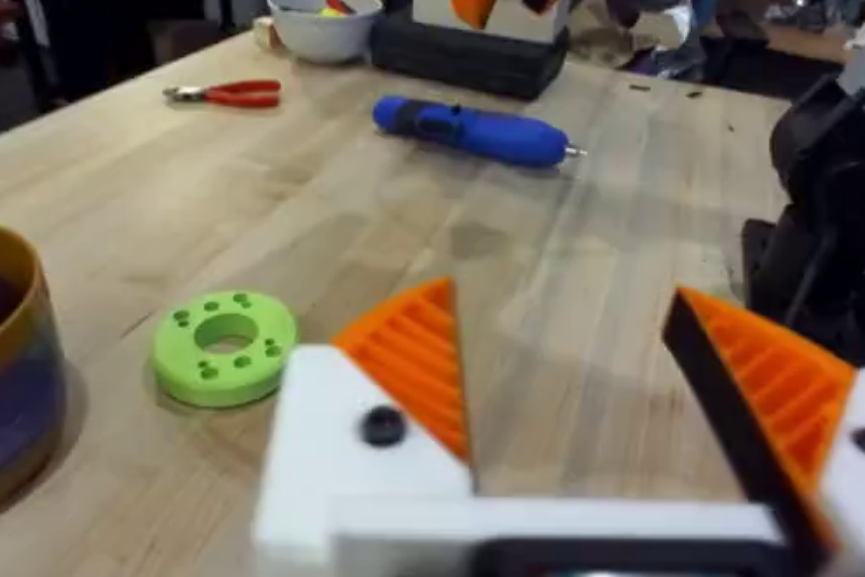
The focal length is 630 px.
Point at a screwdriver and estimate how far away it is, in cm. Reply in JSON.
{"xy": [469, 133], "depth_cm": 63.4}
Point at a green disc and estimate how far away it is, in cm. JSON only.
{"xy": [224, 346], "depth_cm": 40.2}
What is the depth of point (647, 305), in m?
0.46
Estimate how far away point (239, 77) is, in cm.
80.5
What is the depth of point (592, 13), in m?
1.03
